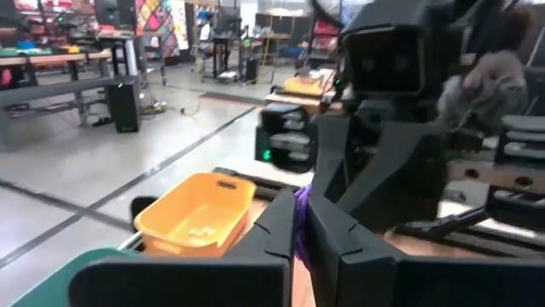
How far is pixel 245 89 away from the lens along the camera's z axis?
5234 mm

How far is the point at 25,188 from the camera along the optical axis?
2052 mm

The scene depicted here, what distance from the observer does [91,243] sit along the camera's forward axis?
1.600m

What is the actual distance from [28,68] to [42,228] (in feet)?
6.490

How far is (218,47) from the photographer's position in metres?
5.515

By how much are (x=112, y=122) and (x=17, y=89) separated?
0.933 m

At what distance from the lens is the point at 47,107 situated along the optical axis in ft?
10.329

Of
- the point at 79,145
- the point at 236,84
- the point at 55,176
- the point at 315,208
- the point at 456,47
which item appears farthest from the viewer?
the point at 236,84

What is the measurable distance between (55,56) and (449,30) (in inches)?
140.49

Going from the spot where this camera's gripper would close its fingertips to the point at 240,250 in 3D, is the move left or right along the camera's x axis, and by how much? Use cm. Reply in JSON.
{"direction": "left", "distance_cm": 1.7}

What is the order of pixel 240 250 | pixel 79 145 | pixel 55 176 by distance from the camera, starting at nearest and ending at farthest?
1. pixel 240 250
2. pixel 55 176
3. pixel 79 145

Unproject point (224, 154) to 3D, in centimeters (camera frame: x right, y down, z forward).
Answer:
(-50.3, -0.9, 279.0)

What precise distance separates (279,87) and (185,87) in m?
3.919

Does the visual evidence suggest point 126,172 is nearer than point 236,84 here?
Yes

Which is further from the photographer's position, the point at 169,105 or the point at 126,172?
the point at 169,105

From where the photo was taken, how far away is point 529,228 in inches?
5.57

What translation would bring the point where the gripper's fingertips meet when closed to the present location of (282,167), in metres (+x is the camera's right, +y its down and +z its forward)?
(-0.003, -0.009, 0.123)

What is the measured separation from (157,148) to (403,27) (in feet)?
9.829

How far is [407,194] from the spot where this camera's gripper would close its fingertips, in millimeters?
73

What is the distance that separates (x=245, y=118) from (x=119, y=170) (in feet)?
5.994

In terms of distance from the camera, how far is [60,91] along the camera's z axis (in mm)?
2963

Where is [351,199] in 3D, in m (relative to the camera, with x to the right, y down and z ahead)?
(0.036, 0.020, 0.128)

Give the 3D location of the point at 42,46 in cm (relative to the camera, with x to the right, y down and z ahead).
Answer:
(-247.3, -115.3, 290.4)

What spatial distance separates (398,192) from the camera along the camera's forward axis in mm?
143

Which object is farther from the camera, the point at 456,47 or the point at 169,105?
the point at 169,105

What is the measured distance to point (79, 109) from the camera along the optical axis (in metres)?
3.361

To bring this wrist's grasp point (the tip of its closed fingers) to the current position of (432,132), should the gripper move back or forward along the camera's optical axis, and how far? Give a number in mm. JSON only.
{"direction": "forward", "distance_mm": 25}
